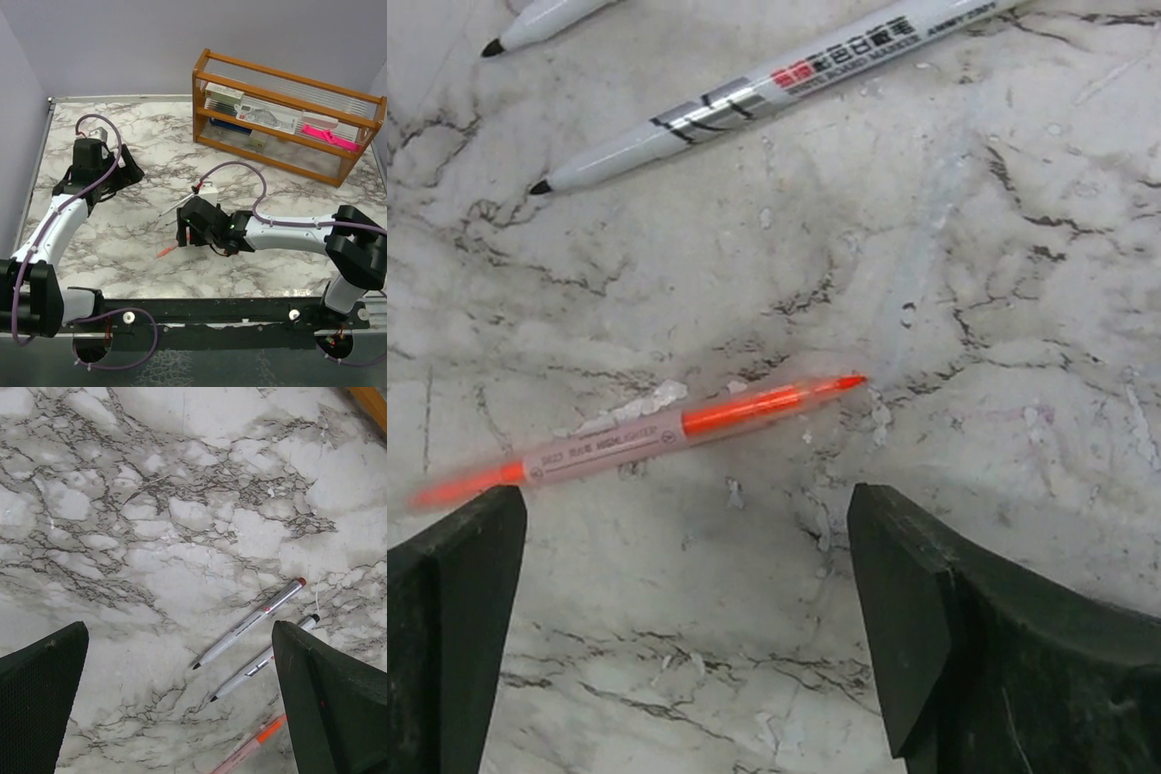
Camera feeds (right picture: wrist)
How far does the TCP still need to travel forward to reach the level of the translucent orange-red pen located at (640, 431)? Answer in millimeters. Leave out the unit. 38
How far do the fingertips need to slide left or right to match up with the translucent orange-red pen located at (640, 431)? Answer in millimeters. 14 left
